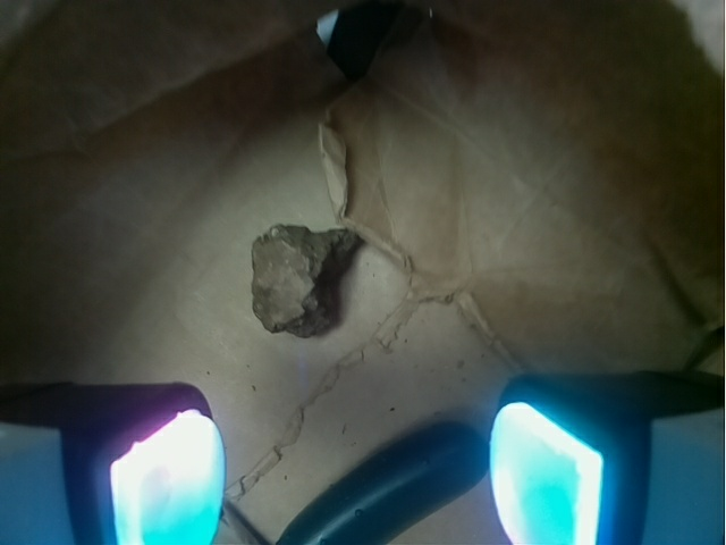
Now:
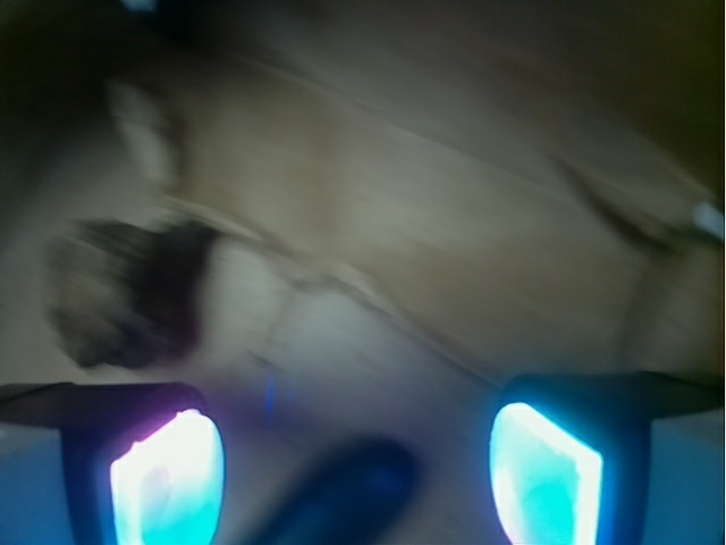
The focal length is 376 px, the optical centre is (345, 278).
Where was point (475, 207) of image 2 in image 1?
[576, 260]
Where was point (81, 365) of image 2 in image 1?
[269, 330]
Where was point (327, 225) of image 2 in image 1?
[453, 253]
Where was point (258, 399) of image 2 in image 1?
[376, 374]
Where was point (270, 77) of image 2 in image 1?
[428, 120]
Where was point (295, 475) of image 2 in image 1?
[395, 435]
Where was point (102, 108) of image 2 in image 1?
[285, 122]
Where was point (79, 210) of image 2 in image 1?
[260, 204]
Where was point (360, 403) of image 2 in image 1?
[452, 394]
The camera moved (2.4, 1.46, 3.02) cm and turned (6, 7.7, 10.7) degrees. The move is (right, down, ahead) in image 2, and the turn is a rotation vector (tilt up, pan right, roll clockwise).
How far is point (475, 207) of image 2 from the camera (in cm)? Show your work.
Match in image 1: (576, 260)
Lens distortion: too large to triangulate
Estimated depth ≈ 10.6 cm
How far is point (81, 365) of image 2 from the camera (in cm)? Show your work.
Match in image 1: (269, 330)
Lens distortion: too large to triangulate
Estimated depth ≈ 7.8 cm
